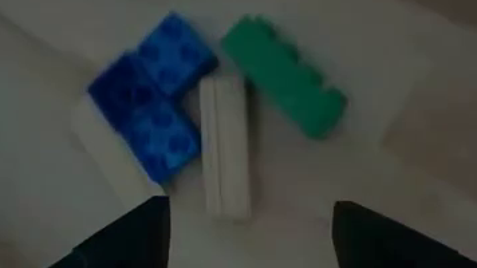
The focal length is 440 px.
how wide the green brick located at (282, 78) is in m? Approx. 0.024 meters
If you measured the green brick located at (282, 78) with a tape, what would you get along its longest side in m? Approx. 0.065 meters
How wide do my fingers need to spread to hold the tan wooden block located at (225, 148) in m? Approx. 0.024 meters
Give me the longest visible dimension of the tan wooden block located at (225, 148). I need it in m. Approx. 0.075 meters
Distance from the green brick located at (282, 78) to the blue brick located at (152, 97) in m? Approx. 0.071 meters
